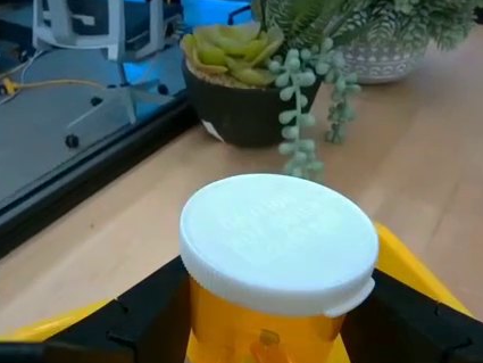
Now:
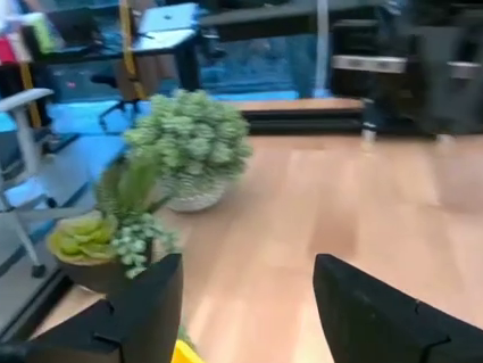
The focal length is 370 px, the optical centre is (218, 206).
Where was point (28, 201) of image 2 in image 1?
[143, 83]
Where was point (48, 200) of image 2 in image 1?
[160, 87]
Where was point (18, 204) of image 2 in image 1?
[133, 82]
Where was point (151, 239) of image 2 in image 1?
[321, 80]
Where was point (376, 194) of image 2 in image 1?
out of view
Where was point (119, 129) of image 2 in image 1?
hidden
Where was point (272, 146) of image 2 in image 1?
out of view
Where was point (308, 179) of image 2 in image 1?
out of view
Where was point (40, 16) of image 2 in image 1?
out of view
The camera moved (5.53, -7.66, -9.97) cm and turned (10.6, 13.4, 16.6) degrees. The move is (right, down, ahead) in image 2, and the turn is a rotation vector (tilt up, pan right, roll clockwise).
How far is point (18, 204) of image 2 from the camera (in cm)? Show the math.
In image 1: (133, 82)
Lens distortion: small
Corrected for the turn = (133, 82) rotated by (-10.6, -13.4, -16.6) degrees = (16, 189)
Shift in y = 189 - 204 = -15 px
Pixels from centre = 189 - 206 = -17 px
Depth = (focal length * move down - pixels from centre * move ahead) / shift = (370 * (-7.66) - (-17) * (-9.97)) / (-15) = (-2834.2 - 169.49) / (-15) = -3003.69 / (-15) = 200.2 cm
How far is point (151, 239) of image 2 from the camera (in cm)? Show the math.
In image 1: (321, 80)
Lens distortion: small
Corrected for the turn = (321, 80) rotated by (-10.6, -13.4, -16.6) degrees = (203, 144)
Shift in y = 144 - 239 = -95 px
Pixels from centre = 144 - 206 = -62 px
Depth = (focal length * move down - pixels from centre * move ahead) / shift = (370 * (-7.66) - (-62) * (-9.97)) / (-95) = (-2834.2 - 618.14) / (-95) = -3452.34 / (-95) = 36.3 cm
